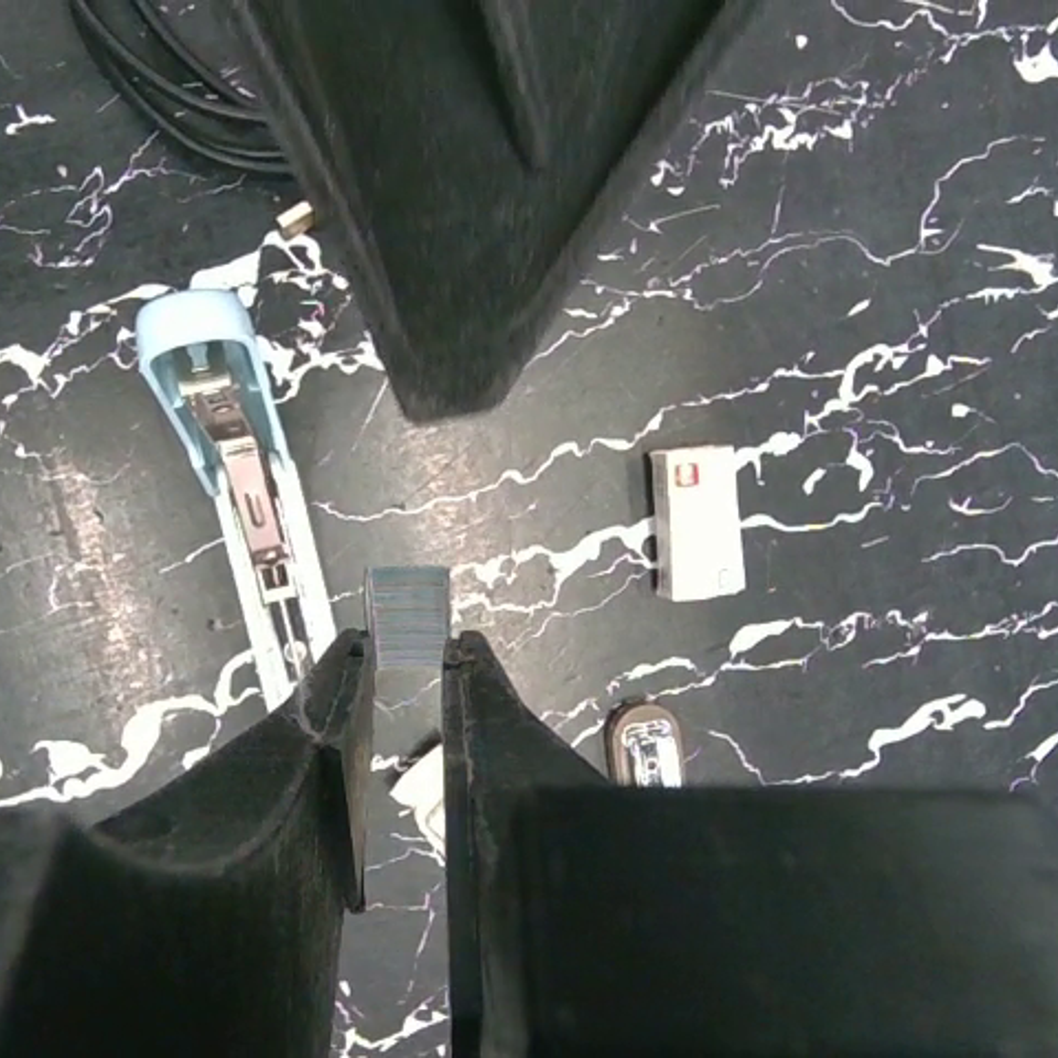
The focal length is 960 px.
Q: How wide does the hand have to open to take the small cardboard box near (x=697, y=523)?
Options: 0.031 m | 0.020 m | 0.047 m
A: 0.031 m
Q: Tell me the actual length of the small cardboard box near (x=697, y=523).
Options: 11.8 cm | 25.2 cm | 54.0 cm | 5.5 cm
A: 5.5 cm
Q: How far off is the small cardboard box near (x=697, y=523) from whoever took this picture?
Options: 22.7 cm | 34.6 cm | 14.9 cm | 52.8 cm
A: 34.6 cm
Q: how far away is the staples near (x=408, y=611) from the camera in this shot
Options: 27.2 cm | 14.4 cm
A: 14.4 cm
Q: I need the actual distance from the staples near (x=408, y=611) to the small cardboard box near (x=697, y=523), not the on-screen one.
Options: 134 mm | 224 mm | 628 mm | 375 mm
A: 224 mm
